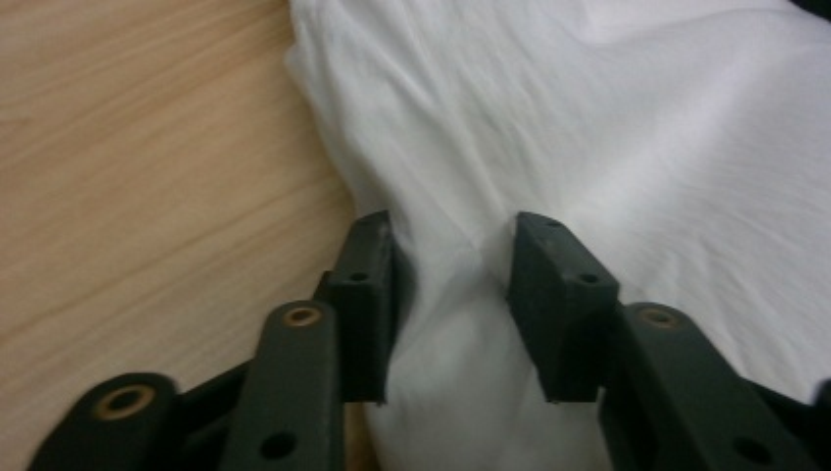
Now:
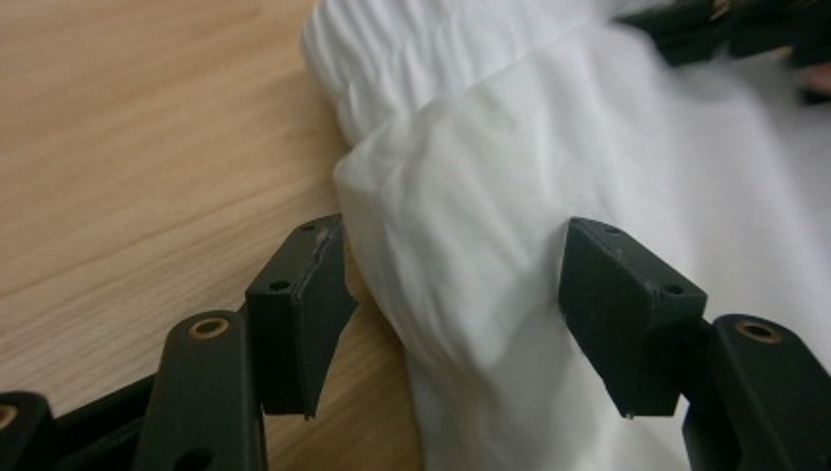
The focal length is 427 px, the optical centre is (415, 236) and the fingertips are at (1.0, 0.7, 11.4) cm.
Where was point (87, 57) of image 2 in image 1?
[125, 66]
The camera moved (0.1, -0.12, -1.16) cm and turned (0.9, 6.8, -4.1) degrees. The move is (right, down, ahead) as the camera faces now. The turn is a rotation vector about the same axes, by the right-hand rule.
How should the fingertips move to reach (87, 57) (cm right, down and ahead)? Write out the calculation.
Match in image 1: (125, 66)
Lens distortion: small
Without the rotation = (125, 66) rotated by (-0.9, -6.8, 4.1) degrees = (61, 34)
Parallax in x = 61 - 87 = -26 px
Pixels from centre = 61 - 415 = -354 px
Depth = (focal length * move right - pixels from centre * move ahead) / parallax = (427 * 0.1 - (-354) * (-1.16)) / (-26) = (42.7 - 410.64) / (-26) = -367.94 / (-26) = 14.2 cm
Right of the camera ≈ -11.1 cm
Down from the camera ≈ -6.0 cm
Offset = (right, down, depth) - fingertips = (-11.1, -6.0, 14.2) - (1.0, 0.7, 11.4) = (-12.1, -6.7, 2.8) cm
Is that point where the fingertips would close? no
